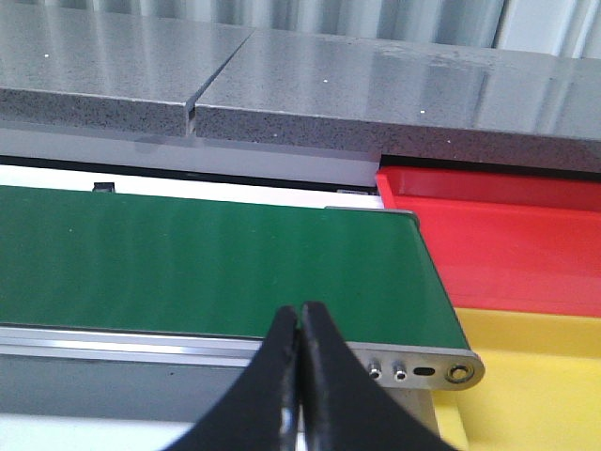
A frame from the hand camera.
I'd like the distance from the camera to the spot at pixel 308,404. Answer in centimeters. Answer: approximately 9.2 centimeters
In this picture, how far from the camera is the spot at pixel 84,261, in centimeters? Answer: approximately 29.5 centimeters
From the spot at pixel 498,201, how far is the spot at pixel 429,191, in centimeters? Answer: approximately 8.3 centimeters
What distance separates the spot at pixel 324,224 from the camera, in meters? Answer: approximately 0.360 meters
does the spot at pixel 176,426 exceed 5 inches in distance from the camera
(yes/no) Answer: yes
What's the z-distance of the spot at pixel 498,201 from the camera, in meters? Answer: approximately 0.556 meters
